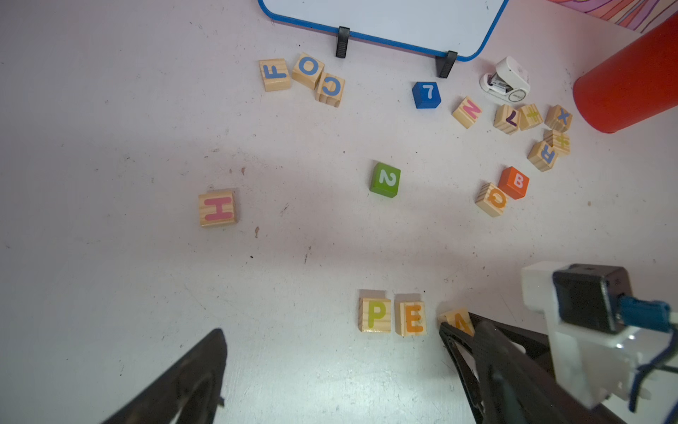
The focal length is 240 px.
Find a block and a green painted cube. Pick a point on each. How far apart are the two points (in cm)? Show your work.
Block: at (215, 202), depth ≈ 22.7 cm
Green painted cube: at (387, 174), depth ≈ 27.3 cm
Difference in the image plane ≈ 17.6 cm
Depth difference = 27.3 − 22.7 = 4.6 cm
Total distance = √(difference in the image plane² + depth difference²) = √(17.6² + 4.6²) = 18.2 cm
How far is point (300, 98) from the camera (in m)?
0.289
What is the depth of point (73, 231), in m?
0.210
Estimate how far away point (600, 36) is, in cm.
46.0
